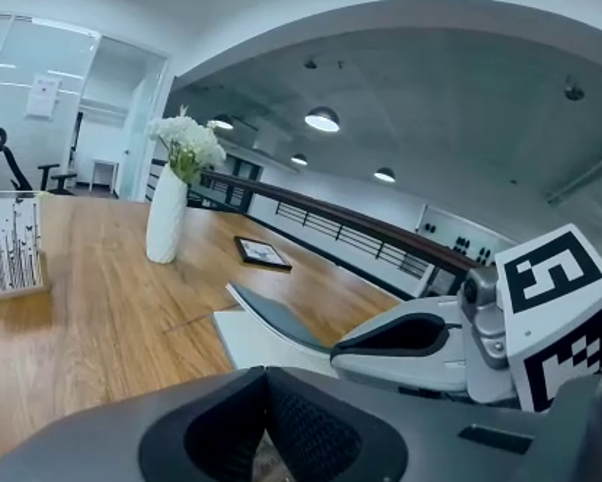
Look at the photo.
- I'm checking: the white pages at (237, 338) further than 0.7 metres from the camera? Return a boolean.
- false
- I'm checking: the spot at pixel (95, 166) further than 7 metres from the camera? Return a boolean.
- false
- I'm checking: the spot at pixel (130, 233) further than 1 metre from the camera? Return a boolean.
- false
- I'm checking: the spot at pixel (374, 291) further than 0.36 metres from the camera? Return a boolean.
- true
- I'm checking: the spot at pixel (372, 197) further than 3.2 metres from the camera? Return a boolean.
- true
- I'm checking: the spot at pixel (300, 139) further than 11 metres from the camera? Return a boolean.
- false
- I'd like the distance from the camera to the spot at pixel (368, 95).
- 3.57 metres
